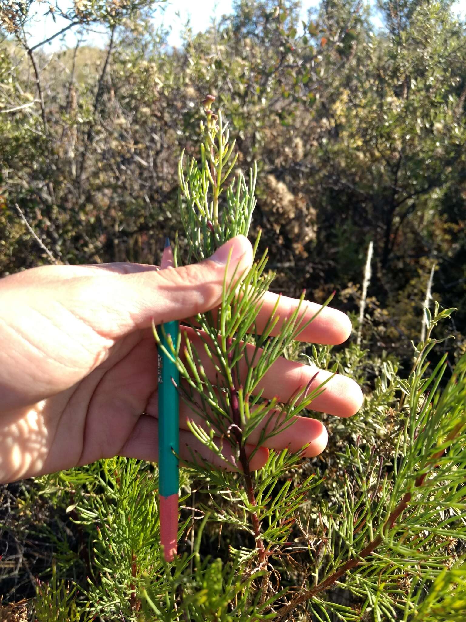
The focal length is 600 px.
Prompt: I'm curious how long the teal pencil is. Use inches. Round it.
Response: 5

